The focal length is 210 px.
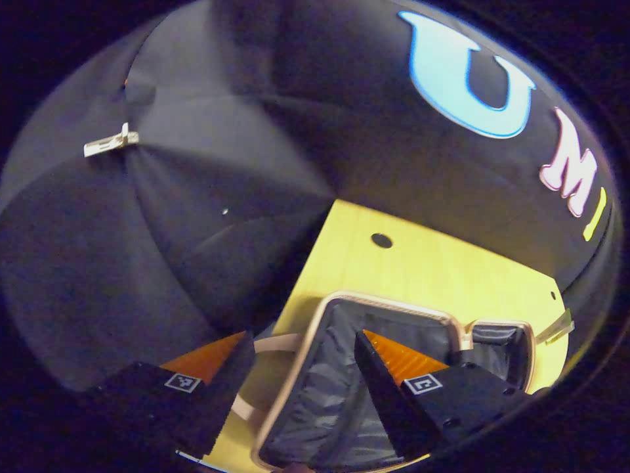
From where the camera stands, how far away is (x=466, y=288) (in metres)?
0.38

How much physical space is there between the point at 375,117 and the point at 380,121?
12mm

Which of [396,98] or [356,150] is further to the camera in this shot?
[356,150]

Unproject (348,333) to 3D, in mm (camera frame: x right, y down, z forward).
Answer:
(44, 140, 243)

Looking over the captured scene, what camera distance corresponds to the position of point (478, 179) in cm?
34.4

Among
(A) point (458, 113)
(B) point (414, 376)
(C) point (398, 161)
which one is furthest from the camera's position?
(C) point (398, 161)

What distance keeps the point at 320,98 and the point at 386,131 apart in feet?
0.47

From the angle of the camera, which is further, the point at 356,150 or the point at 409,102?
the point at 356,150

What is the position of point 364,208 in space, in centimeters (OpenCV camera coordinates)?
(12.7, -8.2, 53.3)

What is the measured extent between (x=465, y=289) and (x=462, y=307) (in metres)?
0.06

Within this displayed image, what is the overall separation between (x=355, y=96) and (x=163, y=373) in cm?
45.3

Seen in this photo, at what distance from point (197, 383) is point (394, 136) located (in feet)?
1.52

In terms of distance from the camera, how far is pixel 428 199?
0.45 m

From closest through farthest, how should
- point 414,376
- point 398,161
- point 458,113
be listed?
point 414,376 → point 458,113 → point 398,161

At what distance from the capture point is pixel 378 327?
25.7cm

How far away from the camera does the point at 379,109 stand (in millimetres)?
308

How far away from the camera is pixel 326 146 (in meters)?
0.41

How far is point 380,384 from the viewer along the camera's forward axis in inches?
3.11

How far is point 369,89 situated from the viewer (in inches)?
10.86

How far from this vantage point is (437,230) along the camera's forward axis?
1.703 feet

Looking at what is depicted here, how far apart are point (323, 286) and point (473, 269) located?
16.04 inches

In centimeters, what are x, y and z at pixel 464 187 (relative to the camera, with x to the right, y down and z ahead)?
(33.8, -12.7, 37.9)
